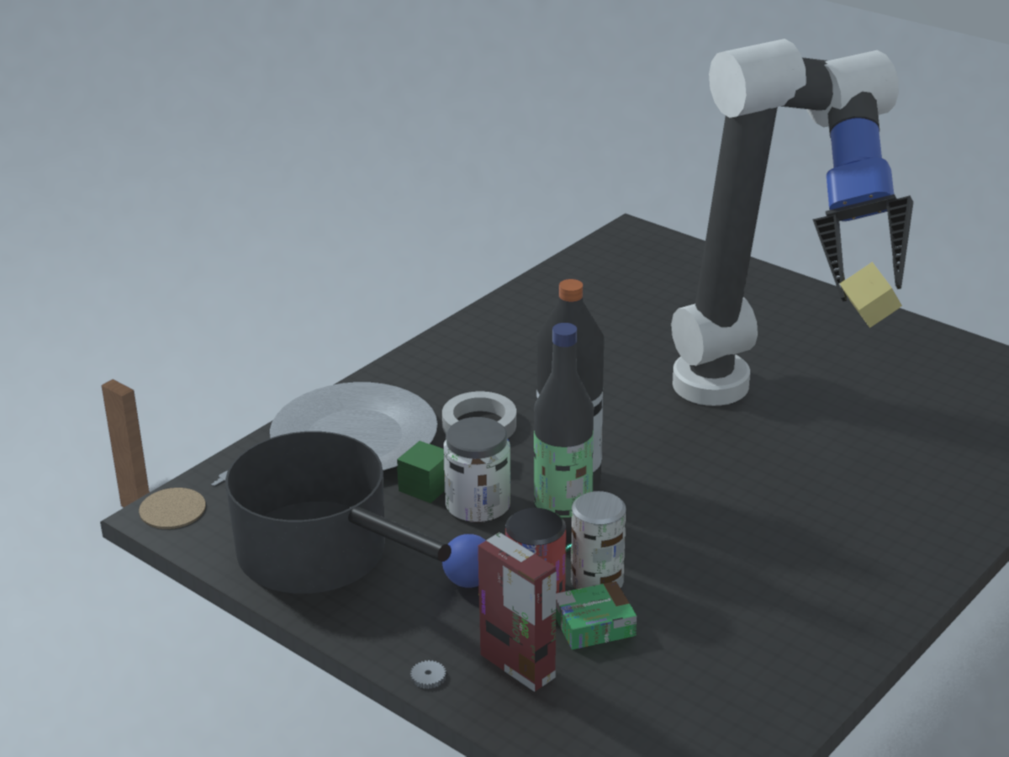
A grasp on the coaster requires a jaw opening of about nine centimetres.
Straight-line distance, the coaster at (172,508) to the bottle at (562,432): fifty-five centimetres.
The ball at (463,560) and the gear at (428,674) sit about seventeen centimetres from each other.
